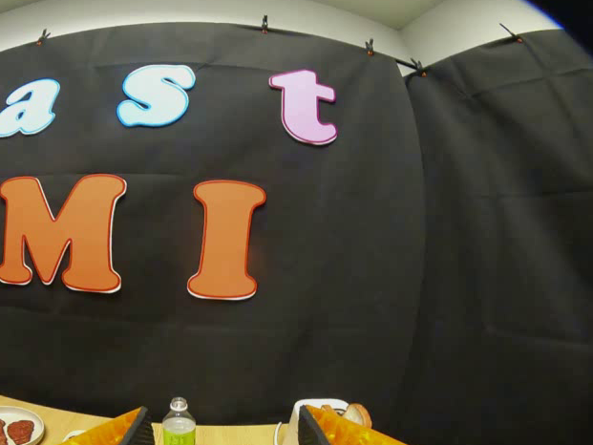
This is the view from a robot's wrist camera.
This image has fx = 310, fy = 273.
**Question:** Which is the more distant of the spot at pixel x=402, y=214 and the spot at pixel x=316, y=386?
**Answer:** spot at pixel x=402, y=214

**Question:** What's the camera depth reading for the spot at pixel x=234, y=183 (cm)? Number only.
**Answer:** 73.0

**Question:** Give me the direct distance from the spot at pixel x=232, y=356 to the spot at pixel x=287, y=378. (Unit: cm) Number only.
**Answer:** 16.9

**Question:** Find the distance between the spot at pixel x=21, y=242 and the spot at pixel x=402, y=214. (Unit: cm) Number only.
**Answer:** 104.9

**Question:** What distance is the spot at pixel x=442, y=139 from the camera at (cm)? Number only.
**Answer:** 93.5

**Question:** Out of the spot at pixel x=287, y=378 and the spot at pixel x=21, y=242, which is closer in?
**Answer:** spot at pixel x=21, y=242

